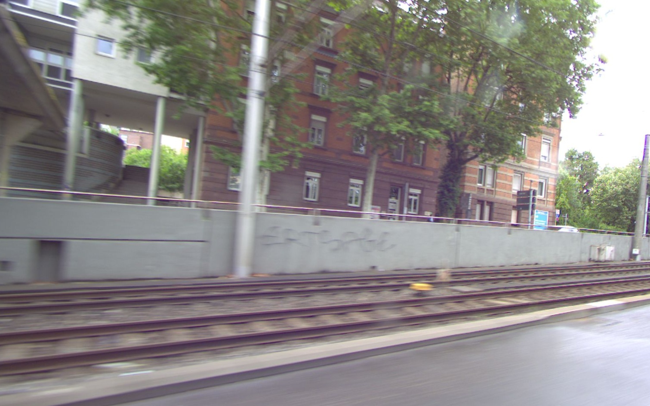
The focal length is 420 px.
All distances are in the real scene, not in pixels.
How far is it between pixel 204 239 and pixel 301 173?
59.1 ft

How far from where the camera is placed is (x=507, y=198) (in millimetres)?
37453

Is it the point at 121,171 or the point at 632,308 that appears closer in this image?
the point at 632,308

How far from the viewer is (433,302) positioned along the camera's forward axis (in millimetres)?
9029

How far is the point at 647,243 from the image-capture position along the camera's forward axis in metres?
27.9

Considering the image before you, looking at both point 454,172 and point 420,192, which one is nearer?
point 454,172

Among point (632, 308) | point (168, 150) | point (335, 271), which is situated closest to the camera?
point (632, 308)

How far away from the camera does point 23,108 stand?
20.1 m

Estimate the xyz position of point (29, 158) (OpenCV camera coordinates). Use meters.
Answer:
(-16.35, -2.34, 24.88)

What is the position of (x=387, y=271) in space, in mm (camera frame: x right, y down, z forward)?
(2042, 2136, 13562)

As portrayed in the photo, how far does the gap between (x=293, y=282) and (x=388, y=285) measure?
2.50 metres

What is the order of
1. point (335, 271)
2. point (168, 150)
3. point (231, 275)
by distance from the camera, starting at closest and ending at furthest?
point (231, 275), point (335, 271), point (168, 150)

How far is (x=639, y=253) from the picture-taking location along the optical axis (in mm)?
25063

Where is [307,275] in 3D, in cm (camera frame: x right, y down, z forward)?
(-47, 191, 1151)

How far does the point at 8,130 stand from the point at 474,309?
69.3 ft

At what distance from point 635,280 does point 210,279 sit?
13.9 metres

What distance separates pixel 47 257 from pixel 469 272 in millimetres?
12341

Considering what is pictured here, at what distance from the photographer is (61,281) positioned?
33.2ft

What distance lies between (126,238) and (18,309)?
3.93 m

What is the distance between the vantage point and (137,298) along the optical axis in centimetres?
802

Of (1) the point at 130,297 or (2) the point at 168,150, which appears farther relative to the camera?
(2) the point at 168,150

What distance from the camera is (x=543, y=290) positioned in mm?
10897

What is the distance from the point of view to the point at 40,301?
8509mm
